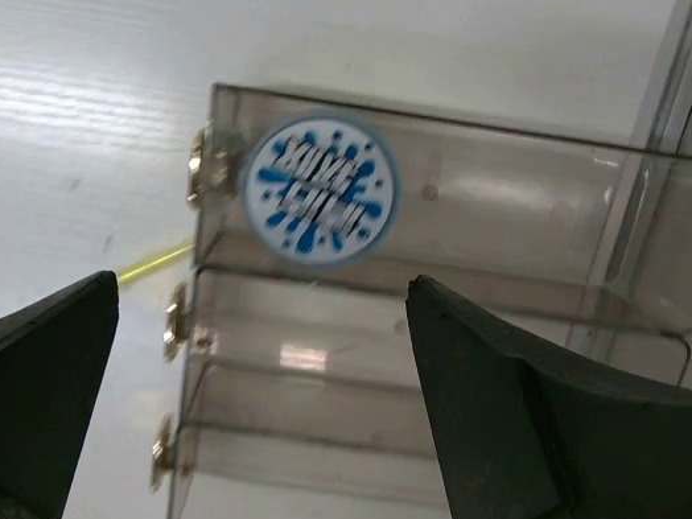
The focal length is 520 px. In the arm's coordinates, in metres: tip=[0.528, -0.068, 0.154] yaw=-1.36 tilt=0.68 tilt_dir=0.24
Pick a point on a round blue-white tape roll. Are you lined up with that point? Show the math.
Round blue-white tape roll: pixel (320, 189)
Where the gripper would land if lowered straight down: (271, 235)
Gap right in the picture ≈ 0.019 m
Gap up in the picture ≈ 0.018 m
Picture right, in the arm's axes = (cos(yaw), sin(yaw)) = (cos(-1.36), sin(-1.36)) = (0.209, -0.978)
Picture up, in the arm's axes = (-sin(yaw), cos(yaw)) = (0.978, 0.209)
Move = gap right · picture right + gap up · picture up = 0.019 · (0.209, -0.978) + 0.018 · (0.978, 0.209) = (0.022, -0.015) m
New position = tip + move = (0.528, -0.068) + (0.022, -0.015) = (0.550, -0.083) m
Distance to move = √(0.022² + (-0.015)²) = 0.027 m
Lined up (within 0.02 m)? 0.027 ≥ 0.02, so no
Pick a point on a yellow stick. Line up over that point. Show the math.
Yellow stick: pixel (141, 268)
Where the gripper would land if lowered straight down: (271, 235)
Gap right in the picture ≈ -0.077 m
Gap up in the picture ≈ -0.038 m
Picture right, in the arm's axes = (cos(yaw), sin(yaw)) = (cos(-1.36), sin(-1.36)) = (0.209, -0.978)
Picture up, in the arm's axes = (-sin(yaw), cos(yaw)) = (0.978, 0.209)
Move = gap right · picture right + gap up · picture up = -0.077 · (0.209, -0.978) + (-0.038) · (0.978, 0.209) = (-0.053, 0.067) m
New position = tip + move = (0.528, -0.068) + (-0.053, 0.067) = (0.475, -0.001) m
Distance to move = √((-0.053)² + 0.067²) = 0.085 m
Lined up to begin with (within 0.02 m)? 0.085 ≥ 0.02, so no
